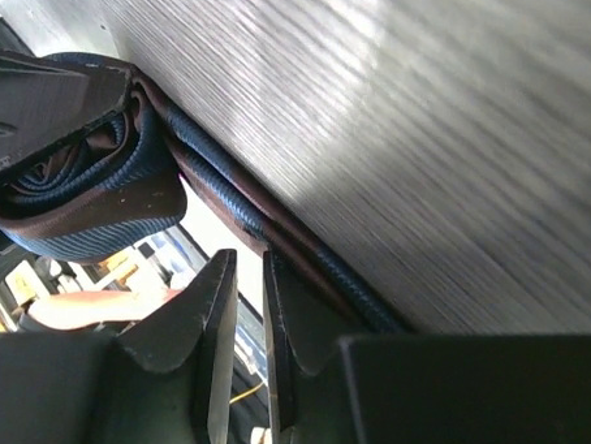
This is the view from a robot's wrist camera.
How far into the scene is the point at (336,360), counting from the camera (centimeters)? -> roughly 4.1 cm
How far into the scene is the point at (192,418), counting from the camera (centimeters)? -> roughly 7.5 cm
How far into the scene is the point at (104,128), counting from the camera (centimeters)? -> roughly 14.3 cm
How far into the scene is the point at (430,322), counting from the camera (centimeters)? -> roughly 9.8 cm
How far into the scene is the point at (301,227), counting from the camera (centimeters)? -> roughly 11.9 cm
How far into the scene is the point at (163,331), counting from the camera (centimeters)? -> roughly 8.4 cm
